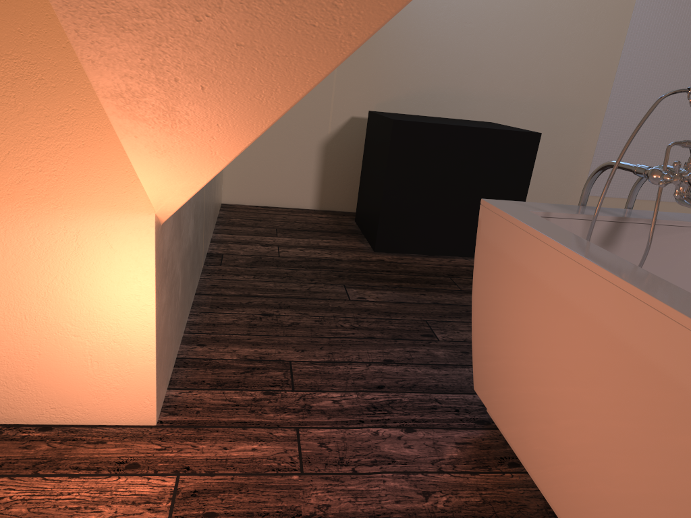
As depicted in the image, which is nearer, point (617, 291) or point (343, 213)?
point (617, 291)

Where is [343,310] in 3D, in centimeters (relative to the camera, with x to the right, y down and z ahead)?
(-1, 12, 261)

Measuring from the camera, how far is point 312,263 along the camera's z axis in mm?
3222

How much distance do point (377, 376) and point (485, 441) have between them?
456 mm

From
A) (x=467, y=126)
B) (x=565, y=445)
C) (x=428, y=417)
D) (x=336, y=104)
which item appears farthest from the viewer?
(x=336, y=104)

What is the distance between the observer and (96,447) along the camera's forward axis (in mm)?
1543

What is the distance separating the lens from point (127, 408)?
1625 millimetres

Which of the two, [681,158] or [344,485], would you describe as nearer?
[344,485]

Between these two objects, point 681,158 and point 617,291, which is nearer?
point 617,291

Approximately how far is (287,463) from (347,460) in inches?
6.4

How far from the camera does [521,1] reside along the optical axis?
4.23m

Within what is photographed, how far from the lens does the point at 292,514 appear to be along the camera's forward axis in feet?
4.55

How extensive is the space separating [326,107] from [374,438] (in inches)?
122

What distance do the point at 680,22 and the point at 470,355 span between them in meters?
3.64

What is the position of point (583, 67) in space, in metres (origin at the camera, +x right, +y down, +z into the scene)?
(1.76, -1.60, 4.43)

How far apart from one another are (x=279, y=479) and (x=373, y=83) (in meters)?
3.40

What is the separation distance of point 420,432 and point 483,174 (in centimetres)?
210

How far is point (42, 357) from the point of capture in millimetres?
1528

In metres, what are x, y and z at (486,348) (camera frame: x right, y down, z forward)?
(0.40, 0.19, 1.71)

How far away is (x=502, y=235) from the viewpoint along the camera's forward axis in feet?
5.27

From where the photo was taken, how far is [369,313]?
8.53 ft

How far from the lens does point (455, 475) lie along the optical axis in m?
1.58

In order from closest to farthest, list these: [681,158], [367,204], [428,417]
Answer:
[428,417] → [367,204] → [681,158]
